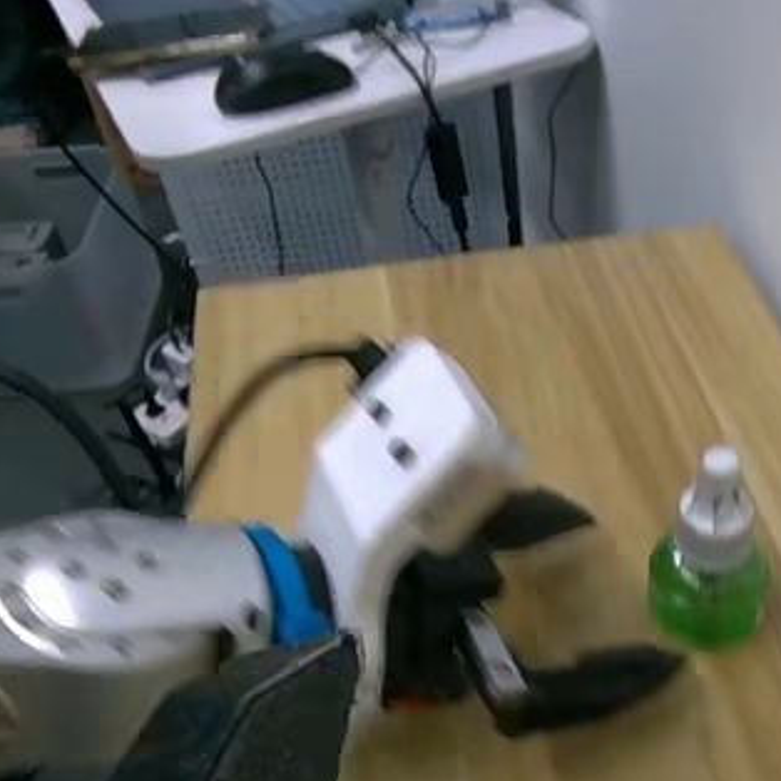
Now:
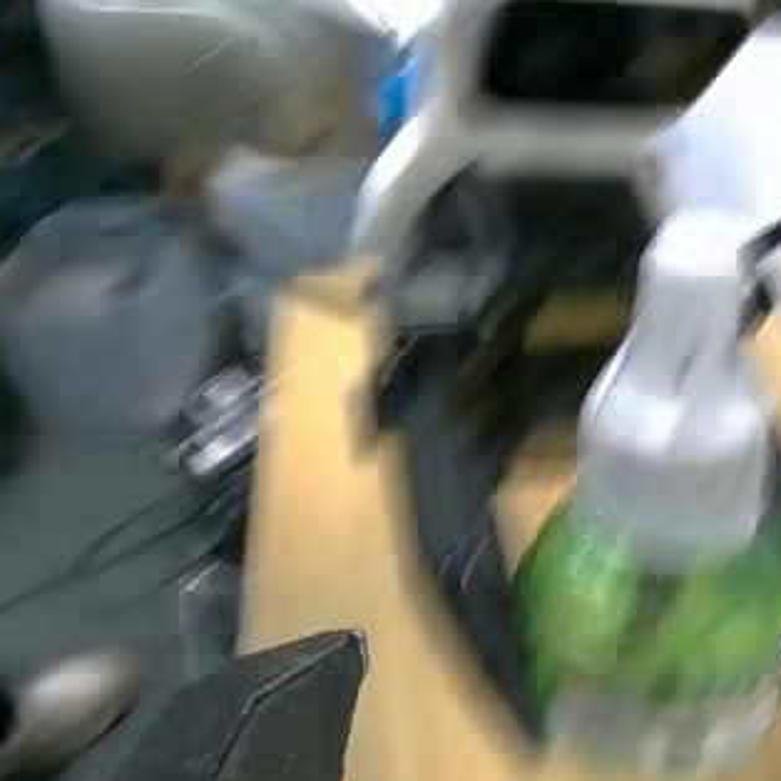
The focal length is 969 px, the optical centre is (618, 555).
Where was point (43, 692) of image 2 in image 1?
hidden
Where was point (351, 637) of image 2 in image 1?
on the gripper
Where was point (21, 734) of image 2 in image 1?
out of view
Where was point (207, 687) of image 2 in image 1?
on the gripper
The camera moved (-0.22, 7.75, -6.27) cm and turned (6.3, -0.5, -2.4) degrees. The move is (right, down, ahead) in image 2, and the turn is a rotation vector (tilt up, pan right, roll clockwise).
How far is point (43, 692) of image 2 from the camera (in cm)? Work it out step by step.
Match in image 1: hidden, so can't triangulate
Depth ≈ 99.7 cm
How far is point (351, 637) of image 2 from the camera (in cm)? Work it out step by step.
Match in image 1: it moves with the camera, so can't triangulate
Depth ≈ 10.1 cm
